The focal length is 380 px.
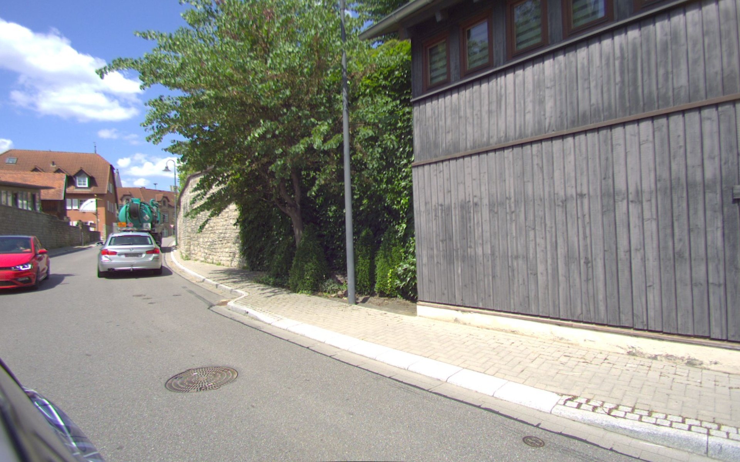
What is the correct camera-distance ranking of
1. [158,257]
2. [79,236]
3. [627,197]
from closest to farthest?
[627,197]
[158,257]
[79,236]

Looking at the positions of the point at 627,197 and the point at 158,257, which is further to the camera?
the point at 158,257

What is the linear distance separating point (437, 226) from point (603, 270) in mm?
2337

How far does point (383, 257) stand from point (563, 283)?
4.26m

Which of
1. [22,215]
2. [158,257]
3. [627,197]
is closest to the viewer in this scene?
[627,197]

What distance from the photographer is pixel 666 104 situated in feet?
12.8

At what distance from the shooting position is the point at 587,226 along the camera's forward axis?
4458 millimetres

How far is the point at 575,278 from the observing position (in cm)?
453

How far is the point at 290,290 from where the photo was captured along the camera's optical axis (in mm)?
9407

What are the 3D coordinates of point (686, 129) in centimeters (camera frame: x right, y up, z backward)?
(316, 95, -377)

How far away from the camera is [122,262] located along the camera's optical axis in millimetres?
11670

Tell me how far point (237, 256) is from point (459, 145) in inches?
426

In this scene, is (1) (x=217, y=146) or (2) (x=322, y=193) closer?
(1) (x=217, y=146)

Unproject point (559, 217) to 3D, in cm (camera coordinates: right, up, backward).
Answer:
(236, 14, -464)

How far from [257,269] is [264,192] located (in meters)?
3.29

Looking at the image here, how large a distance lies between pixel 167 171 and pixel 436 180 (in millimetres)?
31421

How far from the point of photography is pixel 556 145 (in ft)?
15.3

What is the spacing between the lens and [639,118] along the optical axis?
13.3 feet

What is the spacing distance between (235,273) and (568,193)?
10.9 metres

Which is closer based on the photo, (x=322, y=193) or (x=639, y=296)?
(x=639, y=296)

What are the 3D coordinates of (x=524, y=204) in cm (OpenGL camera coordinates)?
(209, 32, -502)

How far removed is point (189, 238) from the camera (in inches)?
724

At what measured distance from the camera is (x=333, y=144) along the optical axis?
7.24 metres
